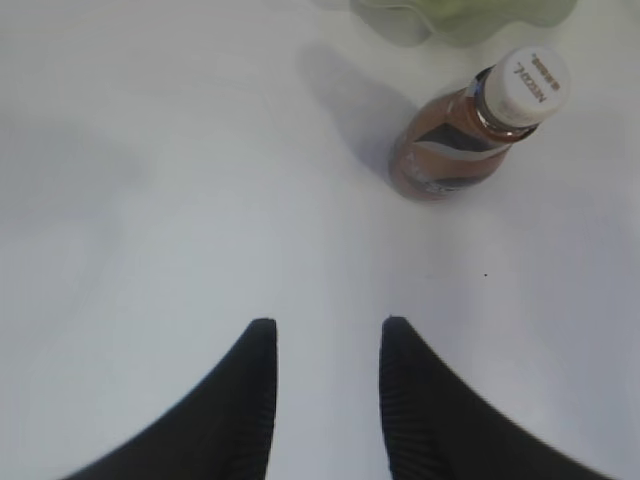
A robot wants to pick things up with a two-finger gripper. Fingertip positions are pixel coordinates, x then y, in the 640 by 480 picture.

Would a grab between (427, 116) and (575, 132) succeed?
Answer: Yes

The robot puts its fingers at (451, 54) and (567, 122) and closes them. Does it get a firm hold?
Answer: Yes

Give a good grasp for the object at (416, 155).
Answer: [[454, 64], [533, 162]]

